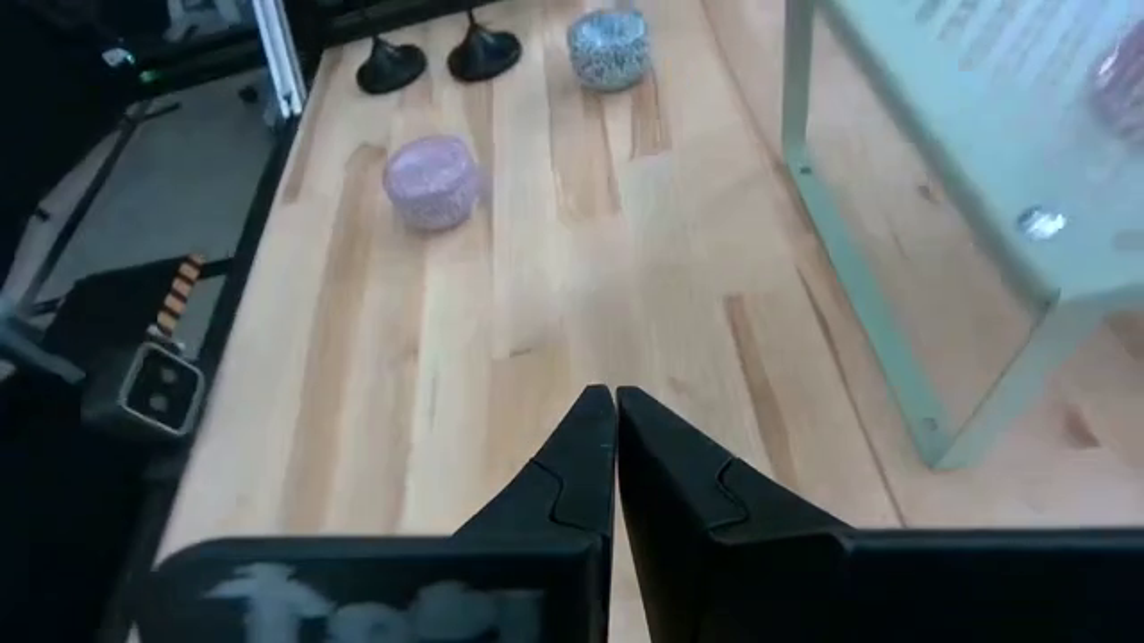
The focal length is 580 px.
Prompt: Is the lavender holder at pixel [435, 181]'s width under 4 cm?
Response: No.

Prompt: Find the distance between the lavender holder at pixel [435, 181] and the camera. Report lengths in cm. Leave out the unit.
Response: 37.4

